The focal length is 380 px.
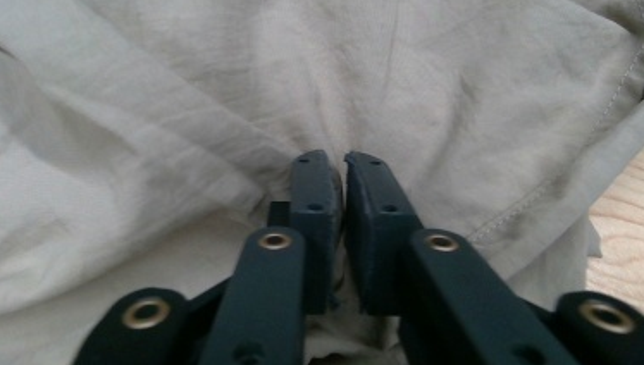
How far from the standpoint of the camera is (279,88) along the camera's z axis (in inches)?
4.86

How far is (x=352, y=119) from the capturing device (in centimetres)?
12.6

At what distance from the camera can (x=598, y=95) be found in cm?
13.4

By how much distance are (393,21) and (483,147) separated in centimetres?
6.2

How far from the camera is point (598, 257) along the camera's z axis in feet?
0.35

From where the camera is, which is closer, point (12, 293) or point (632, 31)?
point (12, 293)

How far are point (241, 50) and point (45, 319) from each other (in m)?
0.10

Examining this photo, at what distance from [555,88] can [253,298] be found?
13.4 centimetres

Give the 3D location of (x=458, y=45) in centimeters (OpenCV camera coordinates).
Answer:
(5.3, -5.4, 14.6)

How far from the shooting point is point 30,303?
0.09 metres

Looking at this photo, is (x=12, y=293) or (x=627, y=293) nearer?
(x=12, y=293)

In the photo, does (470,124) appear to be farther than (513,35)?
No

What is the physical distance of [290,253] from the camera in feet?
0.22

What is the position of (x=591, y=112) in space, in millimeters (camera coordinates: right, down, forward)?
(91, -24, 130)

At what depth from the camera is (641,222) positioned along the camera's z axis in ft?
0.42

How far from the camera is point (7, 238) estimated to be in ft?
0.29

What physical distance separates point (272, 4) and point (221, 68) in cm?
3.7

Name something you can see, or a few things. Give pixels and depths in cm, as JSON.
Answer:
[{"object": "cloth", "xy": [286, 61], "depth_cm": 12.9}]
